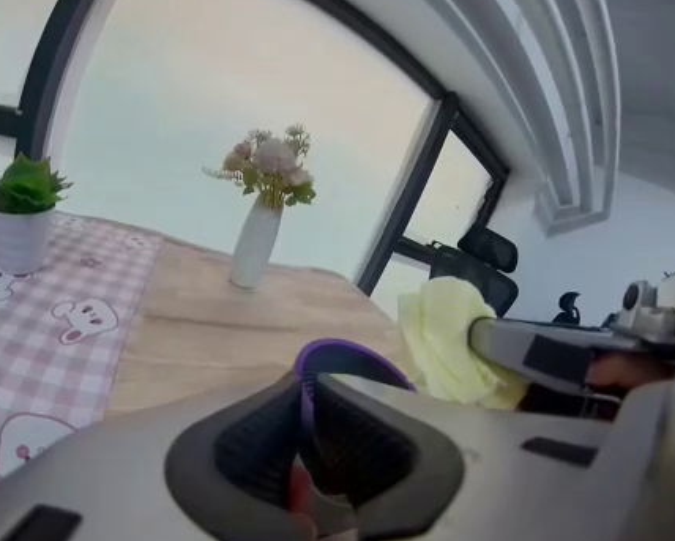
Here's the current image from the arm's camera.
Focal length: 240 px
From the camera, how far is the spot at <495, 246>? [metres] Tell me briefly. Looks like 1.206 m.
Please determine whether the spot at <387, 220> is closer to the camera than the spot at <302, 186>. nope
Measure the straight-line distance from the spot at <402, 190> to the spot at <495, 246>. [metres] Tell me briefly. About 0.602 m, straight-line.
